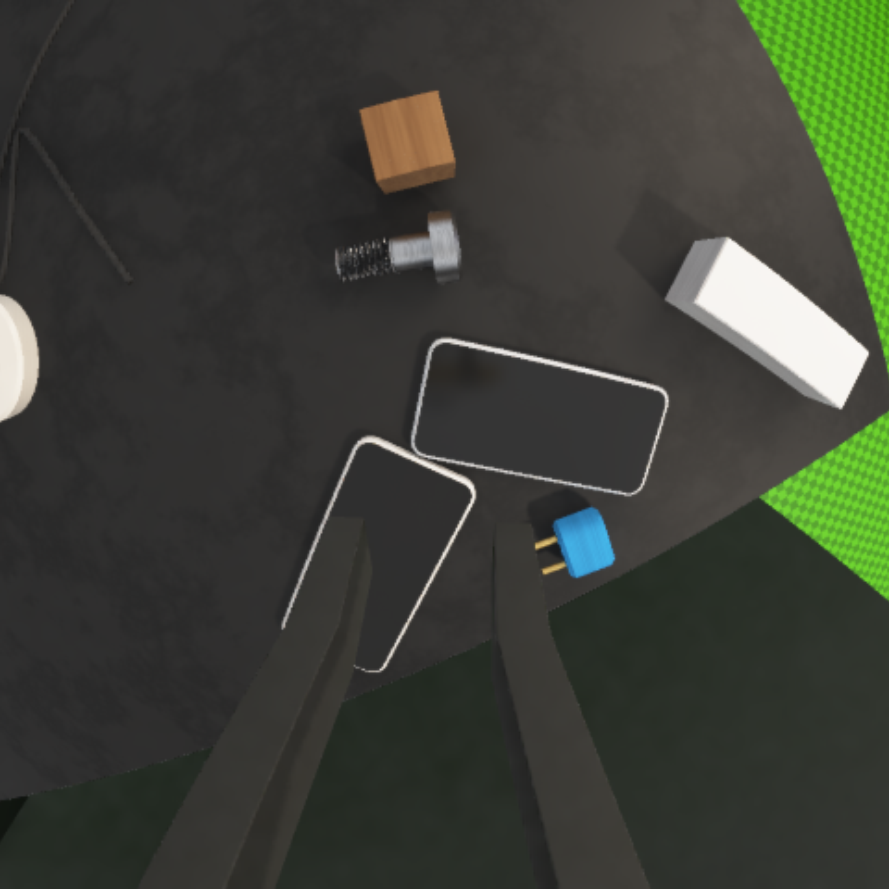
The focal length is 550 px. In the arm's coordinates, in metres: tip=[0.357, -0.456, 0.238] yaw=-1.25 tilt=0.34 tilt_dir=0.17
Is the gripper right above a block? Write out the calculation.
Block: pixel (767, 319)
Where the gripper would land: (443, 389)
Offset right in the picture ≈ 0.173 m
Offset up in the picture ≈ 0.052 m
Picture right, in the arm's axes = (cos(yaw), sin(yaw)) = (cos(-1.25), sin(-1.25)) = (0.315, -0.949)
Picture up, in the arm's axes = (-sin(yaw), cos(yaw)) = (0.949, 0.315)
Move = offset right · picture right + offset up · picture up = 0.173 · (0.315, -0.949) + 0.052 · (0.949, 0.315) = (0.104, -0.148) m
Goal = tip + move = (0.357, -0.456) + (0.104, -0.148) = (0.461, -0.604) m
Length of the move = √(0.104² + (-0.148)²) = 0.181 m
Lined up (within 0.02 m)? 0.181 ≥ 0.02, so no
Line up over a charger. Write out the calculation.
Charger: pixel (580, 543)
Where the gripper would land: (443, 389)
Offset right in the picture ≈ 0.081 m
Offset up in the picture ≈ -0.086 m
Picture right, in the arm's axes = (cos(yaw), sin(yaw)) = (cos(-1.25), sin(-1.25)) = (0.315, -0.949)
Picture up, in the arm's axes = (-sin(yaw), cos(yaw)) = (0.949, 0.315)
Move = offset right · picture right + offset up · picture up = 0.081 · (0.315, -0.949) + (-0.086) · (0.949, 0.315) = (-0.056, -0.104) m
Goal = tip + move = (0.357, -0.456) + (-0.056, -0.104) = (0.301, -0.560) m
Length of the move = √((-0.056)² + (-0.104)²) = 0.118 m
Lined up before moving (within 0.02 m)? 0.118 ≥ 0.02, so no
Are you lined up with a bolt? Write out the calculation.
Bolt: pixel (406, 252)
Where the gripper would land: (443, 389)
Offset right in the picture ≈ -0.019 m
Offset up in the picture ≈ 0.074 m
Picture right, in the arm's axes = (cos(yaw), sin(yaw)) = (cos(-1.25), sin(-1.25)) = (0.315, -0.949)
Picture up, in the arm's axes = (-sin(yaw), cos(yaw)) = (0.949, 0.315)
Move = offset right · picture right + offset up · picture up = -0.019 · (0.315, -0.949) + 0.074 · (0.949, 0.315) = (0.064, 0.041) m
Goal = tip + move = (0.357, -0.456) + (0.064, 0.041) = (0.421, -0.415) m
Length of the move = √(0.064² + 0.041²) = 0.076 m
Lined up (within 0.02 m)? 0.076 ≥ 0.02, so no
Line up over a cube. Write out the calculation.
Cube: pixel (408, 141)
Where the gripper would land: (443, 389)
Offset right in the picture ≈ -0.019 m
Offset up in the picture ≈ 0.129 m
Picture right, in the arm's axes = (cos(yaw), sin(yaw)) = (cos(-1.25), sin(-1.25)) = (0.315, -0.949)
Picture up, in the arm's axes = (-sin(yaw), cos(yaw)) = (0.949, 0.315)
Move = offset right · picture right + offset up · picture up = -0.019 · (0.315, -0.949) + 0.129 · (0.949, 0.315) = (0.116, 0.059) m
Goal = tip + move = (0.357, -0.456) + (0.116, 0.059) = (0.473, -0.397) m
Length of the move = √(0.116² + 0.059²) = 0.130 m
Lined up before moving (within 0.02 m)? 0.130 ≥ 0.02, so no
